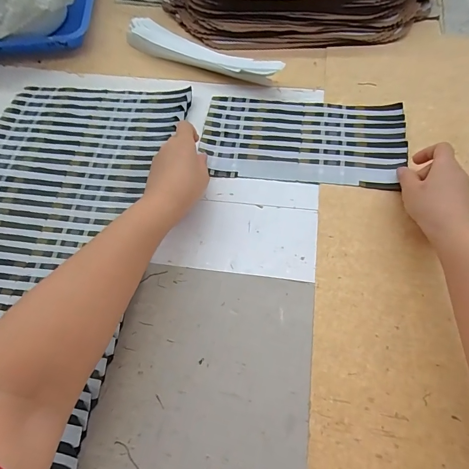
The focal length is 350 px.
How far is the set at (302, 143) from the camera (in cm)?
45.8
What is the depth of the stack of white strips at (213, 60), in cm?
52.3
